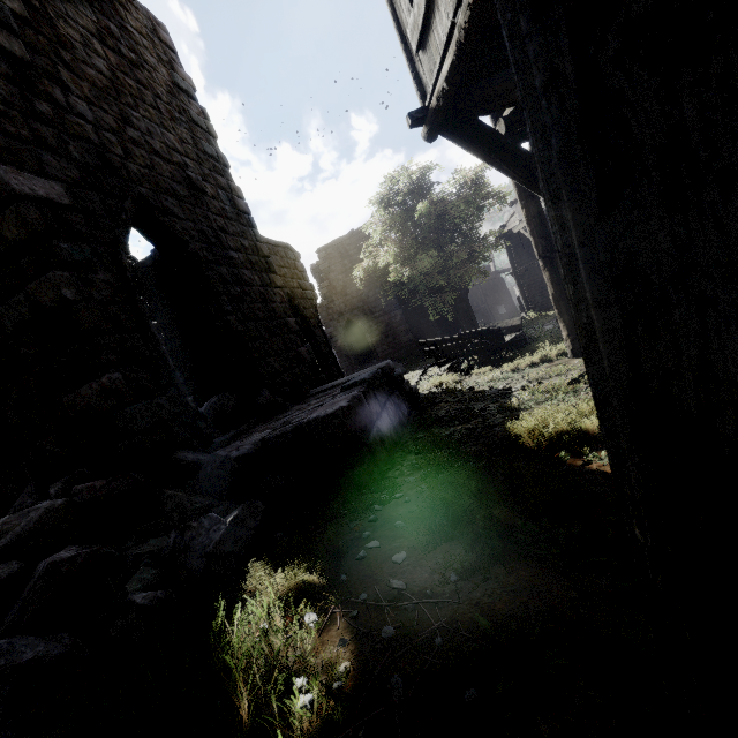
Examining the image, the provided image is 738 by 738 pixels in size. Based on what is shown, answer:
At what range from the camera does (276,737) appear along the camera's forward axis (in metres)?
1.48

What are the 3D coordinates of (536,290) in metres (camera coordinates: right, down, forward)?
(11.90, -5.60, 26.17)

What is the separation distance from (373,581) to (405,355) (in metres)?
26.2

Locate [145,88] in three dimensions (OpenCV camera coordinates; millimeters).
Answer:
(-4455, -5606, 7367)

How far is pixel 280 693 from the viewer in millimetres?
1576

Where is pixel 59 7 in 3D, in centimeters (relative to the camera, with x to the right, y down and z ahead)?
(-495, -578, 590)

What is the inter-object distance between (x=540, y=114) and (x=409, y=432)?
6.00m

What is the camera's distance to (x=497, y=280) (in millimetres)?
39938

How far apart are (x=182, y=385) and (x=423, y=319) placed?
24.9m

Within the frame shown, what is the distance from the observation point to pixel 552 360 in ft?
31.1

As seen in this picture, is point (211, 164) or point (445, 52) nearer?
point (445, 52)

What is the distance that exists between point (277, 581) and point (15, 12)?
7.90m

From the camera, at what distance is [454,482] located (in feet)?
10.4

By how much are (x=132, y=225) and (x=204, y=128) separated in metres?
4.93

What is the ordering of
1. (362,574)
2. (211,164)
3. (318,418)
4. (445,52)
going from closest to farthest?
(362,574) < (318,418) < (445,52) < (211,164)

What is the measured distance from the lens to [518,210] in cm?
2630

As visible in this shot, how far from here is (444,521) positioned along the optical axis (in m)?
2.62

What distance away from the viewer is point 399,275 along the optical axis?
17828 millimetres

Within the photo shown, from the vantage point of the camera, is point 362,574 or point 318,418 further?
point 318,418

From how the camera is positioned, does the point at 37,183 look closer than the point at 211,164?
Yes

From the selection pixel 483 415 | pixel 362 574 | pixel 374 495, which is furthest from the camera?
pixel 483 415

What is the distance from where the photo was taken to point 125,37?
7367 millimetres

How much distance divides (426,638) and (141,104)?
9402mm
